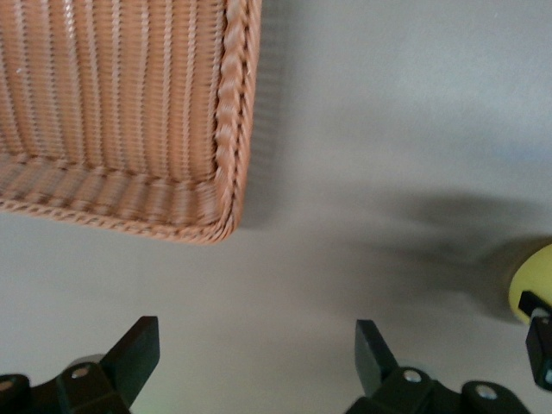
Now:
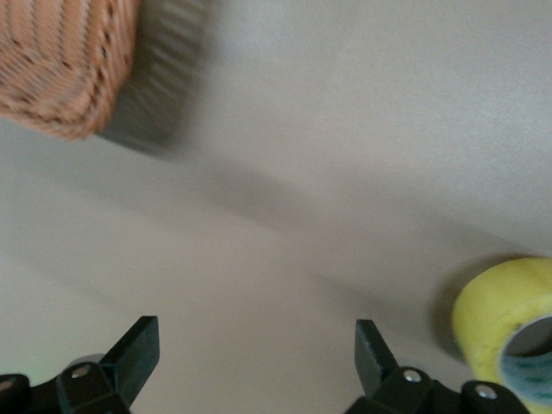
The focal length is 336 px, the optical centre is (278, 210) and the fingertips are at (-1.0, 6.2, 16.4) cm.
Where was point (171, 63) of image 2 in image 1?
[255, 160]
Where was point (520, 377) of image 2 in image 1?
out of view
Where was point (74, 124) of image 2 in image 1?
[215, 232]
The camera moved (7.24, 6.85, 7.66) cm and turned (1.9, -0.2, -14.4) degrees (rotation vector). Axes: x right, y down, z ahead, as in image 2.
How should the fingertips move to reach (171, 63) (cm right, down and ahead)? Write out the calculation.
Match in image 1: (255, 160)
Lens distortion: small
With the camera's turn undone = (255, 160) rotated by (-1.9, 0.2, 14.4) degrees = (268, 167)
Disparity in y = 167 - 63 = 104 px
Pixels from centre = 167 - 210 = -43 px
Depth = (focal length · move down - pixels from centre · move ahead) / disparity = (336 · 6.85 - (-43) · 7.66) / 104 = (2301.6 - (-329.38)) / 104 = 2630.98 / 104 = 25.3 cm
Right of the camera ≈ -8.2 cm
Down from the camera ≈ -11.2 cm
Offset = (right, down, depth) - fingertips = (-8.2, -11.2, 25.3) - (-1.0, 6.2, 16.4) = (-7.2, -17.4, 8.9) cm
Between the fingers? no
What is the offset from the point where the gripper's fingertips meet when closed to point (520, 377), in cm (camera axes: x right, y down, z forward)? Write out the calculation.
Match in image 1: out of view, so can't triangulate
Estimated depth ≈ 25.4 cm
Right of the camera ≈ 18.5 cm
Down from the camera ≈ 12.8 cm
Offset = (right, down, depth) - fingertips = (18.5, 12.8, 25.4) - (-1.0, 6.2, 16.4) = (19.5, 6.6, 9.0) cm
Between the fingers? no
